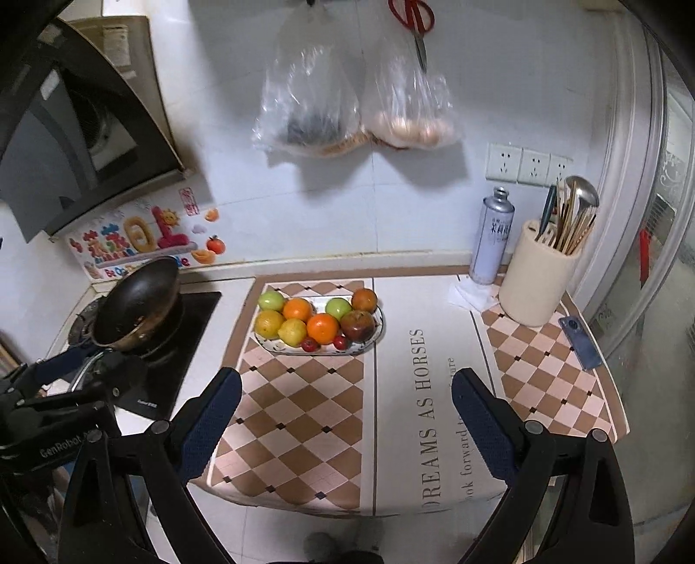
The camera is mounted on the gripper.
<question>If I'm looking through this camera, how far away is the spot at pixel (200, 414)?
A: 7.8 centimetres
B: 4.9 centimetres
C: 1.9 centimetres
D: 3.1 centimetres</question>
<answer>A</answer>
<question>If I'm looking through this camera, how far away is the spot at pixel (363, 342)?
A: 26.6 centimetres
B: 52.0 centimetres</question>
<answer>B</answer>
<question>If I'm looking through this camera, how far away is the spot at pixel (469, 306)?
A: 57.4 centimetres
B: 100.8 centimetres
C: 32.7 centimetres
D: 177.0 centimetres</question>
<answer>A</answer>
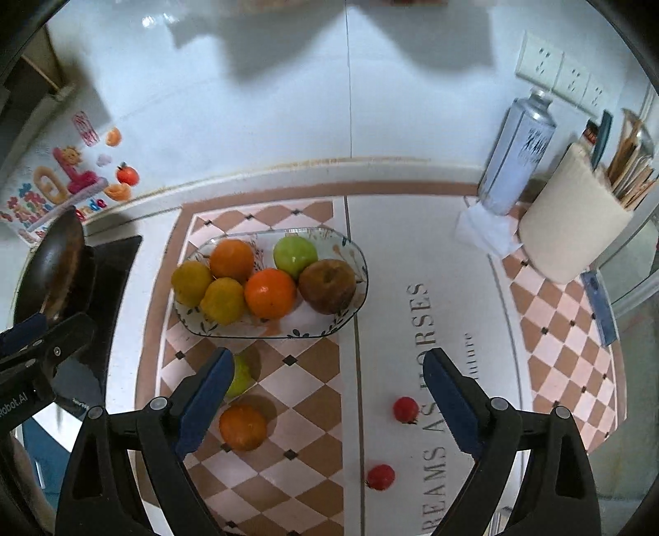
<question>If I'm looking through this camera, how far away is the spot at pixel (233, 303)?
A: 47.4 centimetres
B: 28.4 centimetres</question>
<answer>B</answer>
<question>If I'm looking through this camera, how far away is the spot at pixel (510, 104)?
A: 12.7 centimetres
B: 53.3 centimetres
C: 109.3 centimetres
D: 26.0 centimetres</question>
<answer>D</answer>
<question>If I'm looking through this camera, how far away is the spot at pixel (497, 253)?
A: 74.9 centimetres
B: 34.4 centimetres</question>
<answer>B</answer>
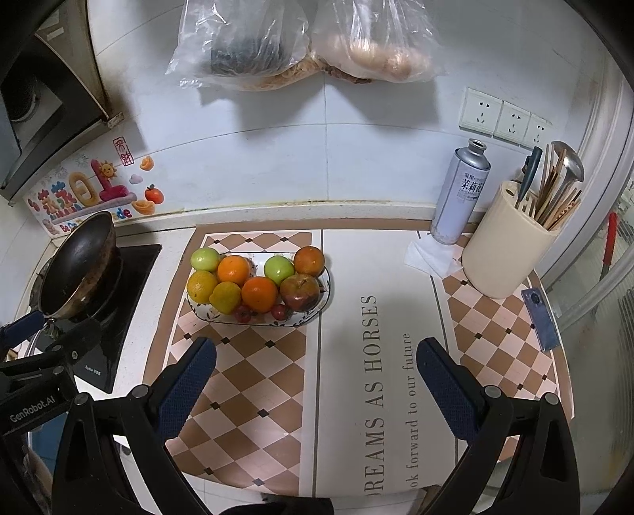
<question>If I'm looking through this camera, how far away is the spot at pixel (301, 178)?
A: 138.8 centimetres
B: 232.9 centimetres
C: 82.8 centimetres
D: 49.3 centimetres</question>
<answer>D</answer>
<question>If I'm looking through this camera, how far away is the spot at pixel (381, 185)?
A: 49.8 centimetres
B: 106.5 centimetres
C: 23.3 centimetres</question>
<answer>A</answer>
<question>If I'm looking through this camera, how far away is the spot at pixel (170, 161)?
A: 19.9 centimetres
B: 43.8 centimetres
C: 29.5 centimetres
D: 13.4 centimetres</question>
<answer>B</answer>
